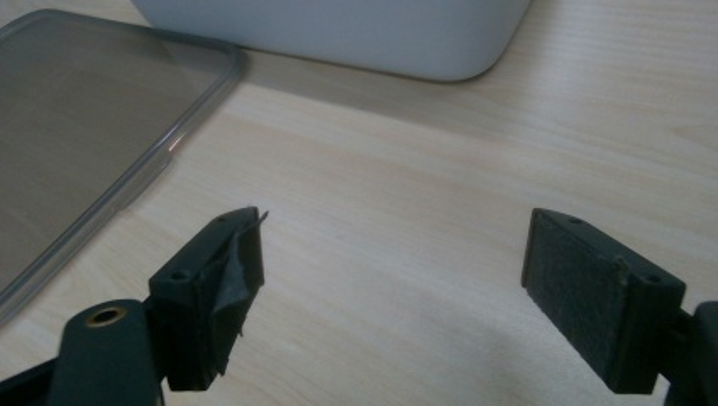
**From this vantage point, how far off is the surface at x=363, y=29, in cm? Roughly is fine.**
20

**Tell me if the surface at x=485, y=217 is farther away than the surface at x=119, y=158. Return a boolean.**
false

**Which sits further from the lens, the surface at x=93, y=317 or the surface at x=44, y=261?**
surface at x=44, y=261

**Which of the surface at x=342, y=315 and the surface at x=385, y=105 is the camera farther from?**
surface at x=385, y=105

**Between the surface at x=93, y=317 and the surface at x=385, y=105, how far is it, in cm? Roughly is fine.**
18

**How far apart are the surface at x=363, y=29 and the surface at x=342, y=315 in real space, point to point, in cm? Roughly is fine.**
15

